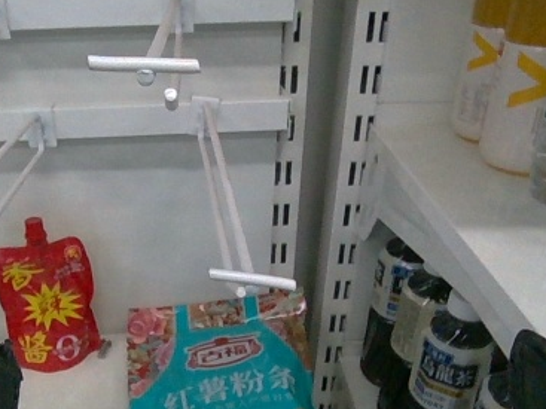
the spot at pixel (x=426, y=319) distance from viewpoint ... 54.7 cm
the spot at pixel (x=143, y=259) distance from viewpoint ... 63.8 cm
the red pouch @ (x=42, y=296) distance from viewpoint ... 57.7 cm
